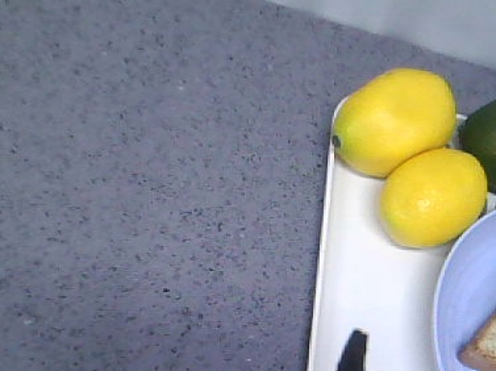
width across the lemon at (x=400, y=115) (inches): 2.1
distance camera to the tray at (x=374, y=286) (inches): 16.1
longest extent of the lemon at (x=400, y=115) (inches): 3.3
range the lemon at (x=400, y=115) to the tray at (x=374, y=286) (inches): 4.2
